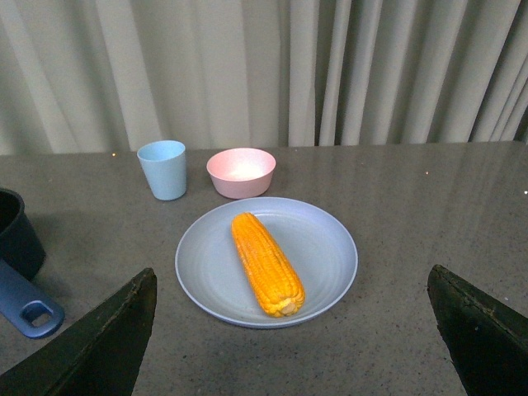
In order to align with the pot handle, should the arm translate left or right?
left

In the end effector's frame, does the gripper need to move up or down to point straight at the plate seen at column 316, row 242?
down

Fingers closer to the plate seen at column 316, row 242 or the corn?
corn

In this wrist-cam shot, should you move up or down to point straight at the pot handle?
down

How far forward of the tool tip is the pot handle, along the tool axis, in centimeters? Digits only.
11.2

